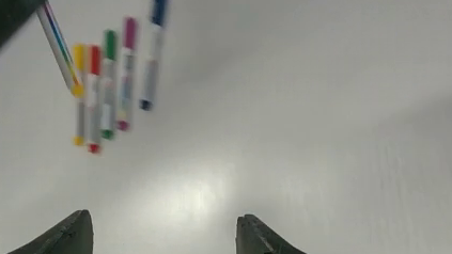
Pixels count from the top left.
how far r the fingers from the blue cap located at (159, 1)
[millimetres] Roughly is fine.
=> Close to 390 mm.
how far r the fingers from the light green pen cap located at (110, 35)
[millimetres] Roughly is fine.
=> Close to 411 mm.
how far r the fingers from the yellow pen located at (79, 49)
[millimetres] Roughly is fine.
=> Close to 438 mm.
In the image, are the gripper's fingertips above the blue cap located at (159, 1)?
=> No.
